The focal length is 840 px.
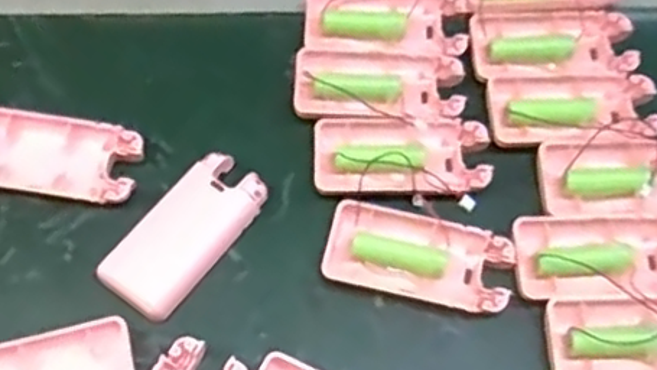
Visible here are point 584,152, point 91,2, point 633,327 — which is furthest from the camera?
point 91,2

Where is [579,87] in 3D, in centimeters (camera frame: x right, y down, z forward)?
(14.5, -5.6, 48.7)

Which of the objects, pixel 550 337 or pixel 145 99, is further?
pixel 145 99

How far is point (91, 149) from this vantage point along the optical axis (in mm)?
463

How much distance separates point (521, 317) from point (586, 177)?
0.088m

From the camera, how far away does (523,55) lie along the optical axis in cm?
50.0

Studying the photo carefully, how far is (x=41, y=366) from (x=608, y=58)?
0.360m

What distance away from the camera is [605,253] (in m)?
0.440

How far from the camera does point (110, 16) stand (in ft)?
1.701

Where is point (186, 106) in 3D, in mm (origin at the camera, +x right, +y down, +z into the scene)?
(-83, -46, 499)

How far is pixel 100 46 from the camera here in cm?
51.1

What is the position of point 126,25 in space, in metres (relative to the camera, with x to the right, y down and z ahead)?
(-0.123, -0.097, 0.517)

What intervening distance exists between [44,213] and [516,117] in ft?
0.876

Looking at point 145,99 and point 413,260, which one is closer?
point 413,260

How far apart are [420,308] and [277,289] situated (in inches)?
2.95

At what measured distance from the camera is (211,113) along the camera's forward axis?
496 mm

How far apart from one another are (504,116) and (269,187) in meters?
0.140

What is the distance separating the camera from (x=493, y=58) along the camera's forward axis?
1.638ft

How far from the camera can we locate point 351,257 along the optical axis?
0.437m

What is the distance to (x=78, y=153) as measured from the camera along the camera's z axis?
0.464m

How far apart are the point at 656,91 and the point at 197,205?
26.7 cm

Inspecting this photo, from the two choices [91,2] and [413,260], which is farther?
[91,2]

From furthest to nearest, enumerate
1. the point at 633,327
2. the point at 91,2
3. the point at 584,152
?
1. the point at 91,2
2. the point at 584,152
3. the point at 633,327
